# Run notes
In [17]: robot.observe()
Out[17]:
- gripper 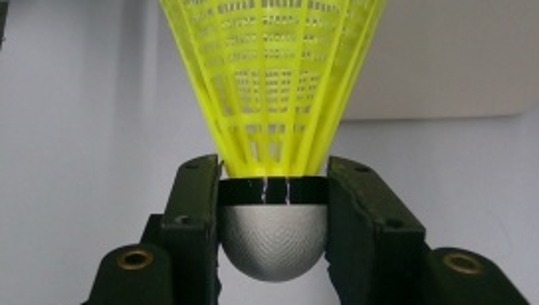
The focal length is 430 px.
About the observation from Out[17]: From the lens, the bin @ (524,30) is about 22.8 centimetres away.
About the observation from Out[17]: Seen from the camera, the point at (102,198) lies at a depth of 27.4 centimetres.
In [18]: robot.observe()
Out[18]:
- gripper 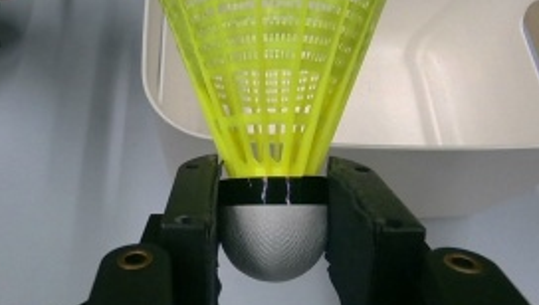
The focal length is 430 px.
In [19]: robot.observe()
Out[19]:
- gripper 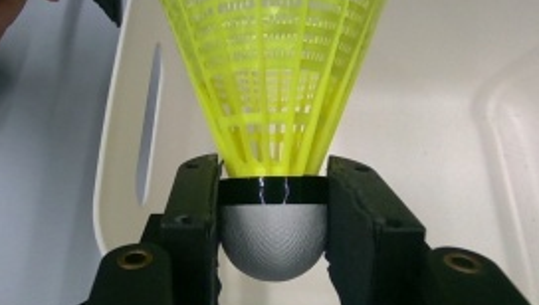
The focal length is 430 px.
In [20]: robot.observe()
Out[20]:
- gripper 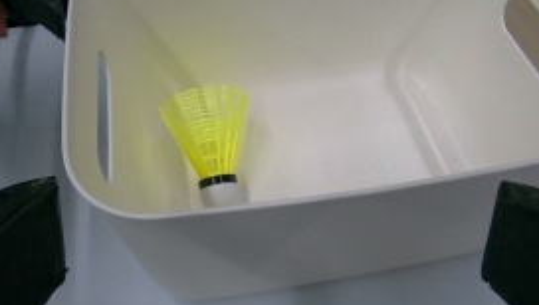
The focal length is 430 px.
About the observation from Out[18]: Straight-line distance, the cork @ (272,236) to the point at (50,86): 32.4 centimetres.
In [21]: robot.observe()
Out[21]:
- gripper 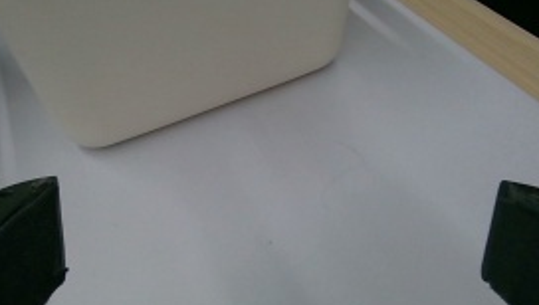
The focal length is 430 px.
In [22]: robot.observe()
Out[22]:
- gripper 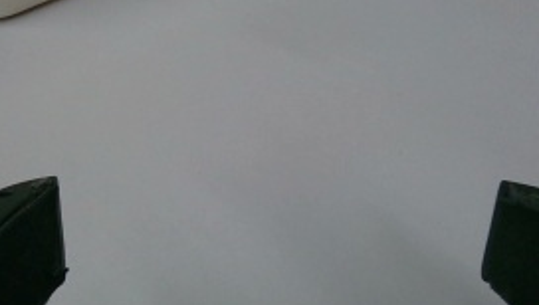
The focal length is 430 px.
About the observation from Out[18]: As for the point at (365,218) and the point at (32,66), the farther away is the point at (32,66).
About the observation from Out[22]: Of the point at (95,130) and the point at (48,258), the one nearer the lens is the point at (48,258).
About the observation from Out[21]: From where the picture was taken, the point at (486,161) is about 31.4 centimetres away.
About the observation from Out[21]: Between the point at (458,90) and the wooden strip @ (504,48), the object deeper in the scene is the wooden strip @ (504,48).
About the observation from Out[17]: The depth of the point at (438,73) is 26.4 centimetres.
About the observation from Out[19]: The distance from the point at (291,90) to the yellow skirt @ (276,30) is 1.3 centimetres.
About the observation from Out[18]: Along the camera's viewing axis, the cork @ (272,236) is 8.9 centimetres out.
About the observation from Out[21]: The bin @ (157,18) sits 25.7 centimetres from the camera.
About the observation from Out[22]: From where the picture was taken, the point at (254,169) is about 20.6 centimetres away.
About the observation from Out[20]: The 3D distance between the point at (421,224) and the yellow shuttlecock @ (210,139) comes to 14.4 centimetres.
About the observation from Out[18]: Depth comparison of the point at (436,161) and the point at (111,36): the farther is the point at (111,36).
